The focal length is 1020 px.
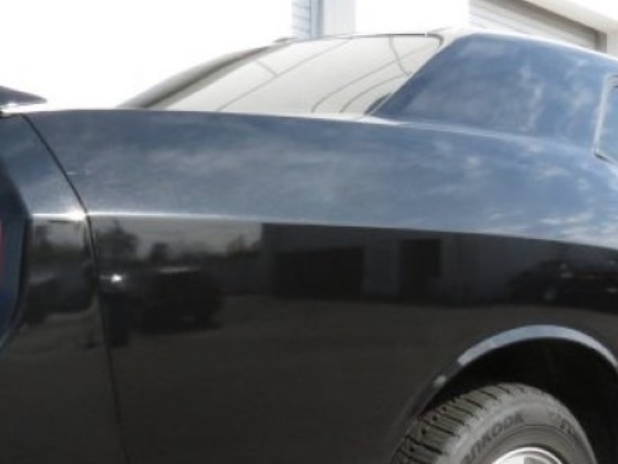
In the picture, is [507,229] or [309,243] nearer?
[309,243]

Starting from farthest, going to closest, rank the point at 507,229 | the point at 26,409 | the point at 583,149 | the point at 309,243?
1. the point at 583,149
2. the point at 507,229
3. the point at 309,243
4. the point at 26,409

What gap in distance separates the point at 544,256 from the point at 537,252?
22 mm

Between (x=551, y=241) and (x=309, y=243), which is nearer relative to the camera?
(x=309, y=243)

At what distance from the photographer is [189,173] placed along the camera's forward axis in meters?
1.44

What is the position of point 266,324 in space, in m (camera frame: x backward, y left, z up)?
(-1.44, 0.06, -0.13)

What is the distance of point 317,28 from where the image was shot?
711 cm

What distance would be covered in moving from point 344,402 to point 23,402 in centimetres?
51

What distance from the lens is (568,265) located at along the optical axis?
1.94 meters

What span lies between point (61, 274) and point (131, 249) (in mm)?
107

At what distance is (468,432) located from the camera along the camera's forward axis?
5.52 ft

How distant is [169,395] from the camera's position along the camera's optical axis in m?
1.33

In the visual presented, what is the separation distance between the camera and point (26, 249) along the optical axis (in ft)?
4.07

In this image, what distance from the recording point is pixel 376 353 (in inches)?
61.7

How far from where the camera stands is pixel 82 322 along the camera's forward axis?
1257mm

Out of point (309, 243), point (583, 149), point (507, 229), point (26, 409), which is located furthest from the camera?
point (583, 149)

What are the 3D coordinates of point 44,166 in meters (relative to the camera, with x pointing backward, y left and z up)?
(-1.30, 0.34, 0.08)

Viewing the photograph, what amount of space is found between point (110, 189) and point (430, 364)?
616 millimetres

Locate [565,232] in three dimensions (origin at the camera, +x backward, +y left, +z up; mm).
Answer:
(-1967, -485, -4)

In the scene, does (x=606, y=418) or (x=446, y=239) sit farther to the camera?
(x=606, y=418)

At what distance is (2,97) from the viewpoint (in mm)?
1371

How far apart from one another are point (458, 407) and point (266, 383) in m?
0.44

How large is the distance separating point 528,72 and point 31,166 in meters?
1.32
